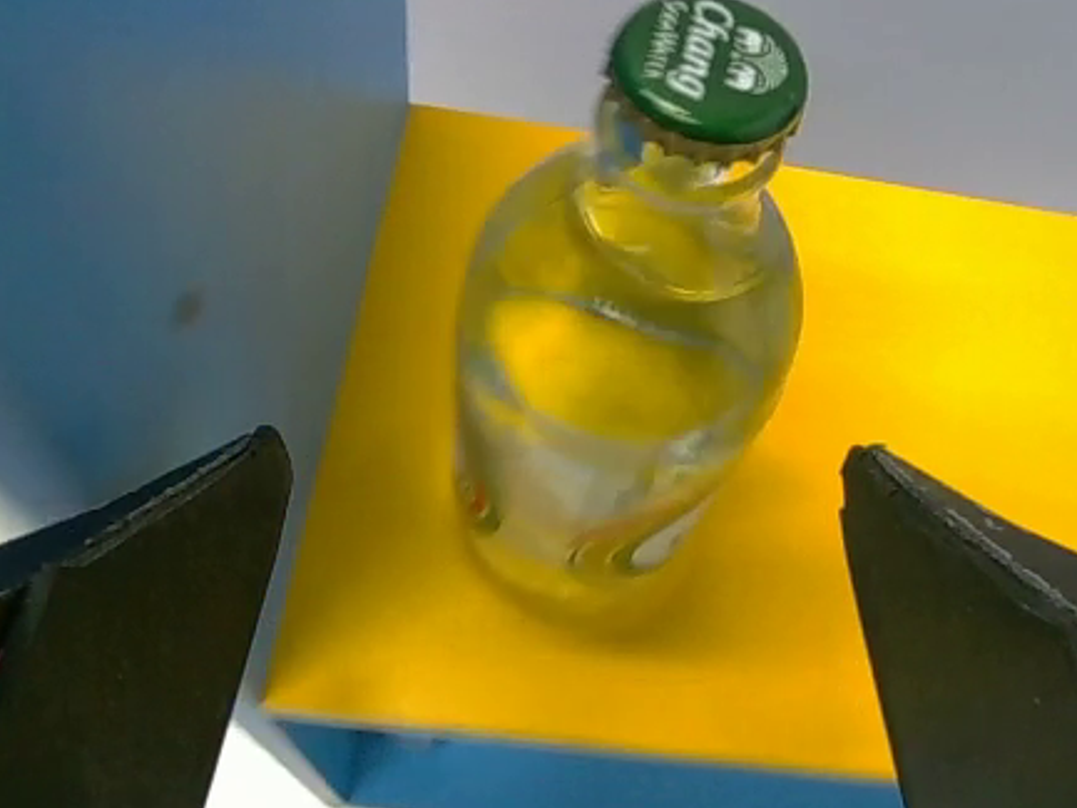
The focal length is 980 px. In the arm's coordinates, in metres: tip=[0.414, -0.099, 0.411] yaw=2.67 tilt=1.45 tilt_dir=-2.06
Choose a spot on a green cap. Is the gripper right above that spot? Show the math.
Green cap: at (710, 68)
Where the gripper would land: (494, 665)
Error right in the image ≈ 0.010 m
Error up in the image ≈ 0.035 m
Image right, in the arm's axes = (cos(yaw), sin(yaw)) = (cos(2.67), sin(2.67)) = (-0.891, 0.454)
Image up, in the arm's axes = (-sin(yaw), cos(yaw)) = (-0.454, -0.891)
Move = error right · image right + error up · image up = 0.010 · (-0.891, 0.454) + 0.035 · (-0.454, -0.891) = (-0.025, -0.027) m
New position = tip + move = (0.414, -0.099) + (-0.025, -0.027) = (0.389, -0.126) m
Length of the move = √((-0.025)² + (-0.027)²) = 0.037 m
Lined up (within 0.02 m)? 0.037 ≥ 0.02, so no
